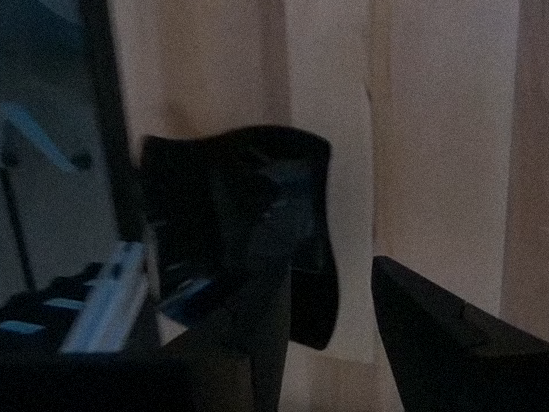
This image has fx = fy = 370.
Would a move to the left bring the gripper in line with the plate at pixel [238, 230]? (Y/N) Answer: Y
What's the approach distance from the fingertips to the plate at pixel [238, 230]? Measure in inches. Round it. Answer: About 2 inches
